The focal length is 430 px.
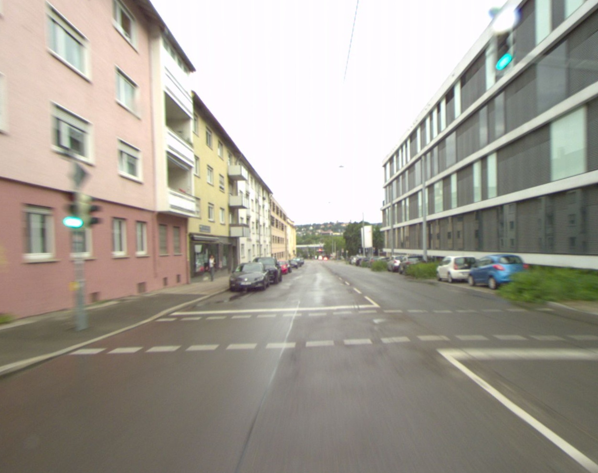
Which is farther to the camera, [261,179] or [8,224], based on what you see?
[261,179]

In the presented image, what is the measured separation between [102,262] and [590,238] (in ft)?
65.3

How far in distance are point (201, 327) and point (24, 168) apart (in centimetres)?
605

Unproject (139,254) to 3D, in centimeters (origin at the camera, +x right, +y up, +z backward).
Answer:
(-684, -84, -1902)

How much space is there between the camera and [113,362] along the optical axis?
24.7 feet

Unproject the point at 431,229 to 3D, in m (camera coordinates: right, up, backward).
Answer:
(14.07, 0.64, -45.37)

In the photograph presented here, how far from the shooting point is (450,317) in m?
11.5

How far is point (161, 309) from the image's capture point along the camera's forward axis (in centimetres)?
1432

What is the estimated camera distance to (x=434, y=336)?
855 centimetres

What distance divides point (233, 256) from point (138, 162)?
20.6 m

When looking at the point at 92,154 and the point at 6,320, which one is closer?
the point at 6,320

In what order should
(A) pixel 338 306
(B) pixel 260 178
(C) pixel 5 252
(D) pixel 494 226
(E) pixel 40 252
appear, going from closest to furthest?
(C) pixel 5 252
(E) pixel 40 252
(A) pixel 338 306
(D) pixel 494 226
(B) pixel 260 178

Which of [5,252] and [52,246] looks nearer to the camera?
[5,252]

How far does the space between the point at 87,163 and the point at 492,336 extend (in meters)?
13.4

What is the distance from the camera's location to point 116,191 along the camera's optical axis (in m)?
16.6

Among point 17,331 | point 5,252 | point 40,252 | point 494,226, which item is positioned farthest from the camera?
point 494,226

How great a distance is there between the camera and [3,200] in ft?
35.6

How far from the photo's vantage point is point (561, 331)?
899 cm

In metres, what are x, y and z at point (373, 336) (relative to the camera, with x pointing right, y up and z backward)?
(1.58, -2.09, -8.92)

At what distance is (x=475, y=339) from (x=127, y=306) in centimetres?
1140

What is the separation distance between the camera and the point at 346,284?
25029 millimetres

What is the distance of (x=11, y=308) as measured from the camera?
10853 millimetres

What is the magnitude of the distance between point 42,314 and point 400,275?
88.8 feet
